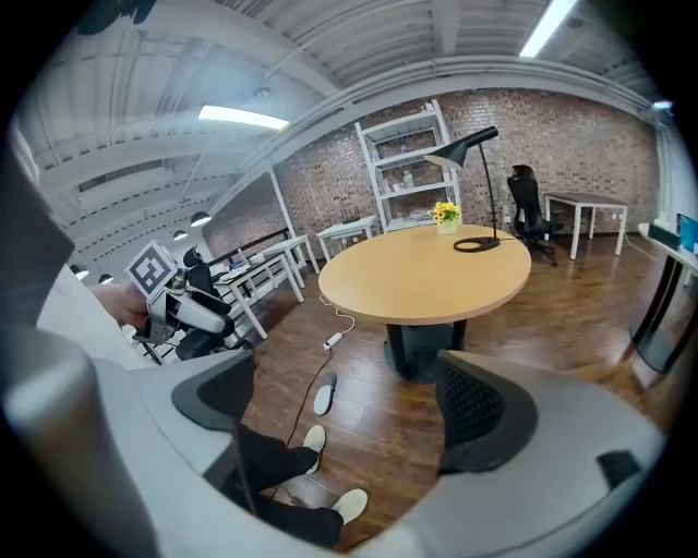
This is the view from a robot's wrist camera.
* **the spot at (366, 227) z-depth:** 2.41 meters
* **relative depth the spot at (277, 144) wrt the slipper at (325, 393):** 1.85 meters
* **proximity winner the spot at (297, 348) vs the spot at (484, 259):** the spot at (484, 259)
* **the spot at (450, 266)/the spot at (289, 364) farther from lens:** the spot at (289, 364)
* **the spot at (356, 374) distance from viewpoint:** 1.22 meters
